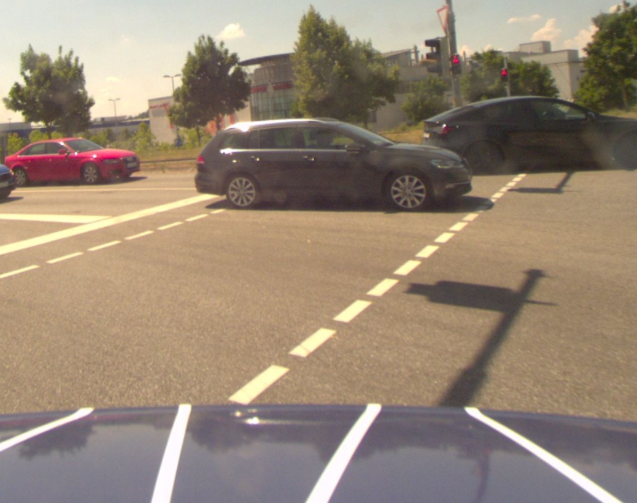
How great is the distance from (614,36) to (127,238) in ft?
147

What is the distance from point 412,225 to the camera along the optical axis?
8892 mm

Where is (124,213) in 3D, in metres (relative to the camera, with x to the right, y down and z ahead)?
(-3.78, -0.63, 10.46)

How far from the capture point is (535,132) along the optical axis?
1280 centimetres

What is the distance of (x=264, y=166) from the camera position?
9.20 m

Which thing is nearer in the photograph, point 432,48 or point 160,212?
point 160,212

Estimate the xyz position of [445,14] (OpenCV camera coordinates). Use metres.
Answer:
(3.56, -6.80, 16.42)

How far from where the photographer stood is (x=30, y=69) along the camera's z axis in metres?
34.2

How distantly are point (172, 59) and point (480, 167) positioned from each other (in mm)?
31152

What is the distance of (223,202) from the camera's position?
9463 millimetres

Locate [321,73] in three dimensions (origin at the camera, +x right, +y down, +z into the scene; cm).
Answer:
(9, -1070, 3392)

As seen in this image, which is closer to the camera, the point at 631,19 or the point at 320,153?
the point at 320,153

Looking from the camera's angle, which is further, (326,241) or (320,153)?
(320,153)

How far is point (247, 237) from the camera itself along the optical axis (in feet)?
27.2

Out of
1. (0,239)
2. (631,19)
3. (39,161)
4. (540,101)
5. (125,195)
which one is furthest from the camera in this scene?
(540,101)

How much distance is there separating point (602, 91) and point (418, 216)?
1986 inches

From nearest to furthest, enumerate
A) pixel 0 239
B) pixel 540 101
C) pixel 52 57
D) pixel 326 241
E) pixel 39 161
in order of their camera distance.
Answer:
pixel 326 241
pixel 0 239
pixel 39 161
pixel 52 57
pixel 540 101

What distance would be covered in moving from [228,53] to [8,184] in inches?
1131

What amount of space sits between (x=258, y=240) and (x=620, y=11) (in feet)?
145

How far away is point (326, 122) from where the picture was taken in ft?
114

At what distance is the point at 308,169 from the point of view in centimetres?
898

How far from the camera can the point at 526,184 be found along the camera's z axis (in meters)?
12.8

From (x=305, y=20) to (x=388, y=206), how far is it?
29.0 metres
